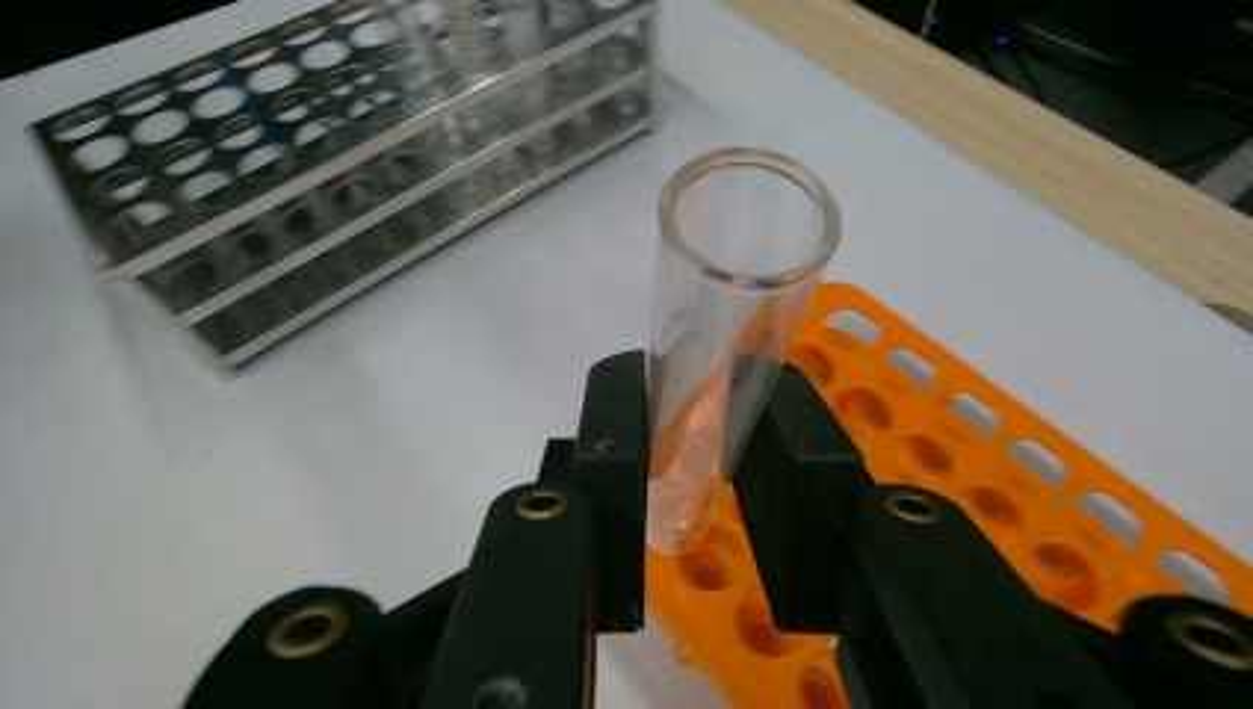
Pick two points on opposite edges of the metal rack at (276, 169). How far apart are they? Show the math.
Real size: about 24.1 cm
Opposite edges: (91, 262), (651, 32)
Size in pixels = sqrt((651 - 91)^2 + (262 - 32)^2) = 605 px
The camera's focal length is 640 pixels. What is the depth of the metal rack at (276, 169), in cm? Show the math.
Distance from the camera = focal length * real size / size in pixels = 640 * 24.1 / 605 = 25.5 cm
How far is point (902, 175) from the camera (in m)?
0.322
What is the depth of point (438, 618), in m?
0.065
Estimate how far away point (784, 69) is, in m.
0.372
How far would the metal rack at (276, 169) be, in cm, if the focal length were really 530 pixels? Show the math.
Distance from the camera = focal length * real size / size in pixels = 530 * 24.1 / 605 = 21.1 cm
